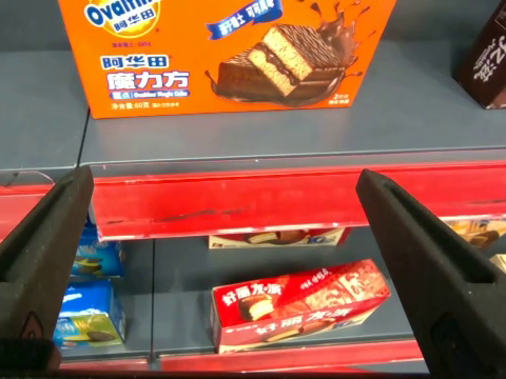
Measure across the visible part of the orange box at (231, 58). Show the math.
Actual size: about 17.1 cm
Edges: (76, 58), (370, 58)
Apparent size = 370 - 76 = 294 px
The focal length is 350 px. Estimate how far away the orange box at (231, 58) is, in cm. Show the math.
Depth = focal length * actual size / apparent size = 350 * 17.1 / 294 = 20.4 cm
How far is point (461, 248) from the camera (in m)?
0.09
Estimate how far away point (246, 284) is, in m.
0.45
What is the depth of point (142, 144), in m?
0.21
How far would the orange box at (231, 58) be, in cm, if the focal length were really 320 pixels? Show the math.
Depth = focal length * actual size / apparent size = 320 * 17.1 / 294 = 18.6 cm
